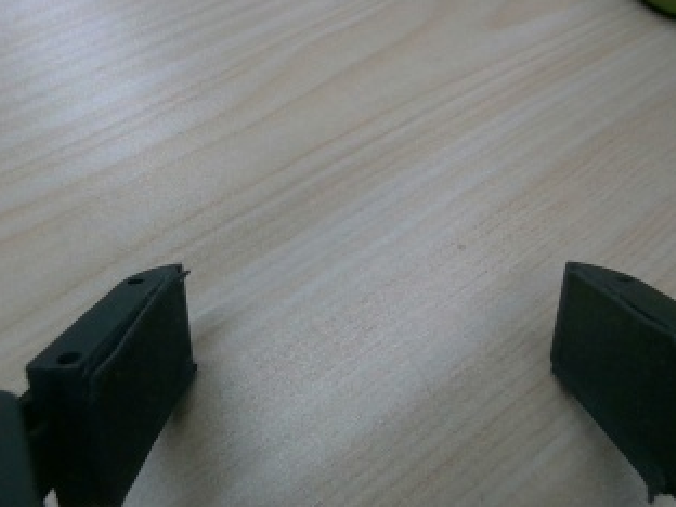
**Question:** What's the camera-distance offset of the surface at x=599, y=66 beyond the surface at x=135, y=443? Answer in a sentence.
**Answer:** It's 0.082 m deeper.

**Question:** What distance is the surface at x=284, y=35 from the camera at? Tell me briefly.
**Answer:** Close to 0.159 m.

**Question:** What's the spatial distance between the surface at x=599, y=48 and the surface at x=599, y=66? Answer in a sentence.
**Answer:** I'd say 0.008 m.

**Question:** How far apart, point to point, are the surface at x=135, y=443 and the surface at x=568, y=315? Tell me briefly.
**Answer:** Just about 0.076 m.

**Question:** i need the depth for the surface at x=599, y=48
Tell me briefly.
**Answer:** Maybe 0.155 m.

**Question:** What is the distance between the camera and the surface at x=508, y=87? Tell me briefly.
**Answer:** Around 0.146 m.

